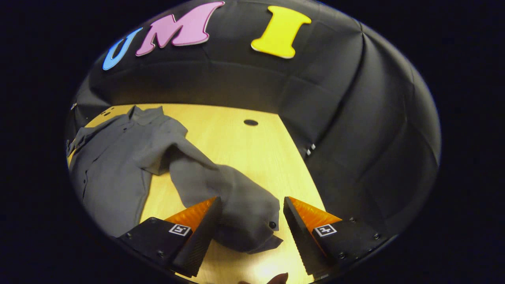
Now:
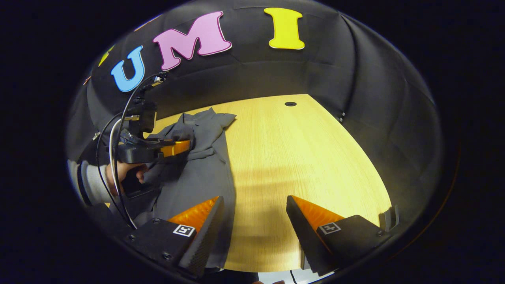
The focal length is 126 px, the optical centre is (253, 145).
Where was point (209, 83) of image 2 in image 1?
[170, 78]
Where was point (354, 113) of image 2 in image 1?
[327, 147]
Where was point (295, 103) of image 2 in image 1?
[256, 123]
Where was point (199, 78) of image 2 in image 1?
[162, 70]
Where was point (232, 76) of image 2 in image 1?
[196, 75]
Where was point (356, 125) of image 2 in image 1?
[325, 160]
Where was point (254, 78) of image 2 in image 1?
[219, 82]
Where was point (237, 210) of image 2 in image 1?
hidden
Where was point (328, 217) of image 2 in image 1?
on the gripper
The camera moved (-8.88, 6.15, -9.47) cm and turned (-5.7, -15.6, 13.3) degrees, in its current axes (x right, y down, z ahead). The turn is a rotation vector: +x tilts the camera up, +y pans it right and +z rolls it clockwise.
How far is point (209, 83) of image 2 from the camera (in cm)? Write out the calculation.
Same point in image 1: (170, 78)
Lens distortion: too large to triangulate
Depth ≈ 52.5 cm
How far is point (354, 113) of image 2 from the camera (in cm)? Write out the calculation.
Same point in image 1: (327, 147)
Lens distortion: too large to triangulate
Depth ≈ 49.3 cm
